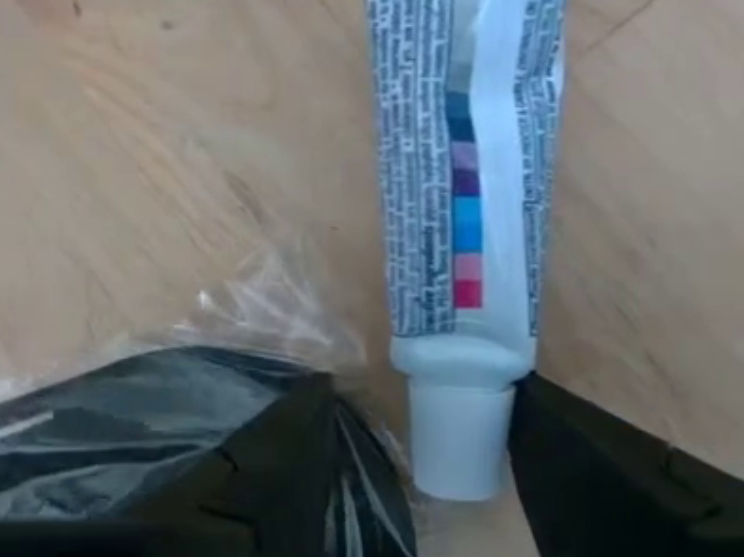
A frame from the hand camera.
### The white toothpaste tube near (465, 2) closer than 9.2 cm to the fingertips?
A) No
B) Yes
B)

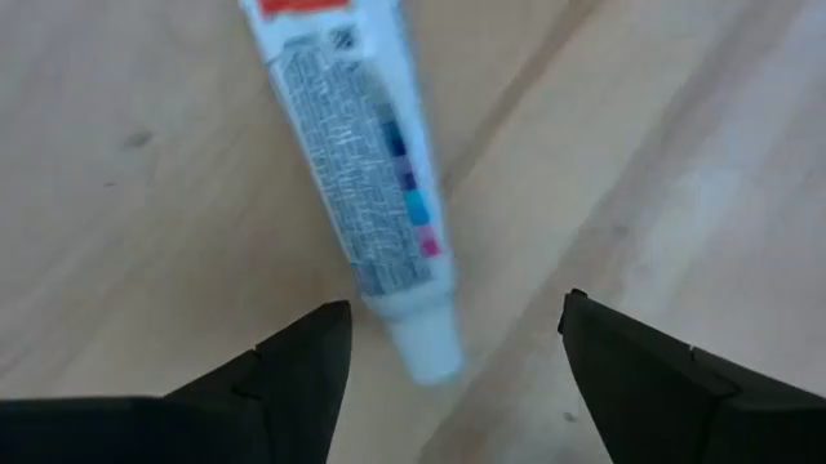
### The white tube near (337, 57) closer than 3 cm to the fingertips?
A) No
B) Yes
A)

